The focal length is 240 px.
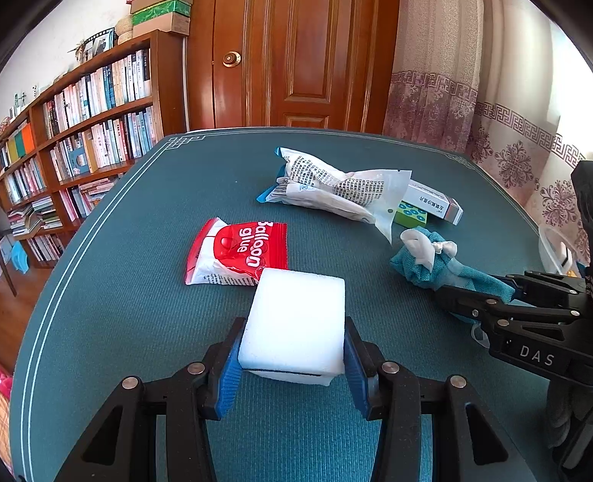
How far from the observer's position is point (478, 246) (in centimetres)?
21.9

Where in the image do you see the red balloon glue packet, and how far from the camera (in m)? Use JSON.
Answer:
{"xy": [237, 253], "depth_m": 0.155}

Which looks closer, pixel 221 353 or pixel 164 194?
pixel 221 353

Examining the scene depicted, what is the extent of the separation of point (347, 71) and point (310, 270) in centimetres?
96.0

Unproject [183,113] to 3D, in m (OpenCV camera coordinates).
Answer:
(-0.477, -0.558, 0.818)

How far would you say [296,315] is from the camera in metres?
0.104

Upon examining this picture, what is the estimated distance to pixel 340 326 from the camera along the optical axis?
103 mm

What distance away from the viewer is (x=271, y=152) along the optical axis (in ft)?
1.153

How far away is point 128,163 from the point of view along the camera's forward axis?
30.10 inches

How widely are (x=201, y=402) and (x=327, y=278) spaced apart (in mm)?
84

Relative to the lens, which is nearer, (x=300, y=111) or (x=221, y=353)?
(x=221, y=353)

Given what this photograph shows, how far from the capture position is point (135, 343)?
12.0 cm

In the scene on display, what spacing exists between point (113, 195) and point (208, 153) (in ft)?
0.545

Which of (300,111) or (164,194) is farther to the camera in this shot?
(300,111)

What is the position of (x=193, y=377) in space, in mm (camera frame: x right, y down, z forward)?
(-37, 48, 68)

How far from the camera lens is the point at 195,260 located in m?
0.149

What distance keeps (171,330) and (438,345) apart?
0.609ft

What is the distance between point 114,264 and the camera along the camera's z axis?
16.9 cm
